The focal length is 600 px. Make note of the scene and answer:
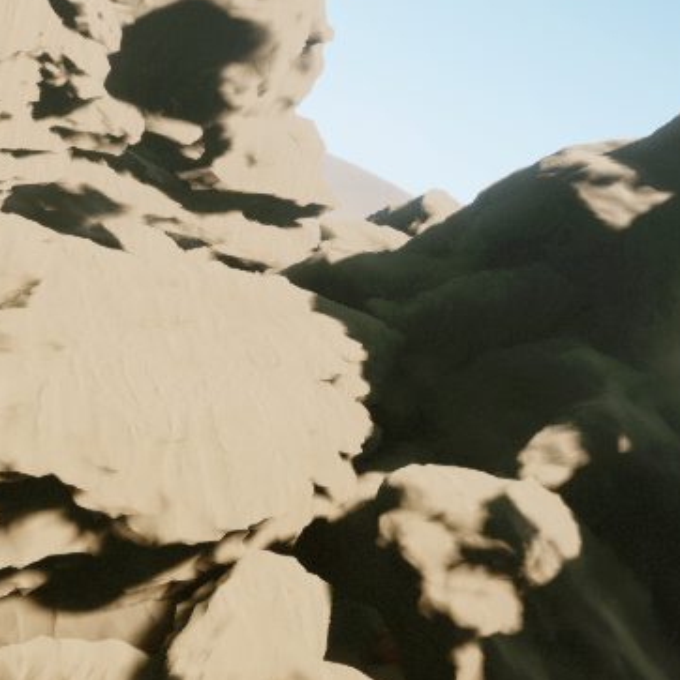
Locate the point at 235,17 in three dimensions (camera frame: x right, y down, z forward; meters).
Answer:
(-11.81, -38.12, 72.37)

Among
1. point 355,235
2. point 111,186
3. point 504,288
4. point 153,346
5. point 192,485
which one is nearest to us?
point 192,485

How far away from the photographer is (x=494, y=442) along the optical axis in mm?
34834

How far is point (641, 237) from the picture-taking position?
4023 cm

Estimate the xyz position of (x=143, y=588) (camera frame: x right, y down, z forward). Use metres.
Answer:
(-7.62, 9.92, 25.24)

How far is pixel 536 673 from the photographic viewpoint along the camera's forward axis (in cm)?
2387

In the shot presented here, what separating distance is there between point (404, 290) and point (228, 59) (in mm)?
46177

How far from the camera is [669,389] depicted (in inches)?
1418

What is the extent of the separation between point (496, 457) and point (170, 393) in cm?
1824

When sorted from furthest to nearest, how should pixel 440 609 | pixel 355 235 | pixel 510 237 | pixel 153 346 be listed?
pixel 355 235 > pixel 510 237 > pixel 153 346 > pixel 440 609

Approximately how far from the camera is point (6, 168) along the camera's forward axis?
6164 cm

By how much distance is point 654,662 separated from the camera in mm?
25986

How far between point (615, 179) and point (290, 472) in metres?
32.7

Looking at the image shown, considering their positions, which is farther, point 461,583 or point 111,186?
point 111,186

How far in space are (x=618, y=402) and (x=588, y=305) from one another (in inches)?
478

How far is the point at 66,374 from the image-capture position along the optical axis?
29114 millimetres

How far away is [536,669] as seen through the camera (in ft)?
78.6

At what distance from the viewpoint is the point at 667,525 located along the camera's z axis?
29.8m

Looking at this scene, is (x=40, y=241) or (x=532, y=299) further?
(x=532, y=299)

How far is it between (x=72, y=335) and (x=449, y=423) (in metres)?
21.8

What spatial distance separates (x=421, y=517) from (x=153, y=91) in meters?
72.2

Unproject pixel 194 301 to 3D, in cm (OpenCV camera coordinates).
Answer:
(-856, -237, 3784)

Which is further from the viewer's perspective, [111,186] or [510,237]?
[111,186]
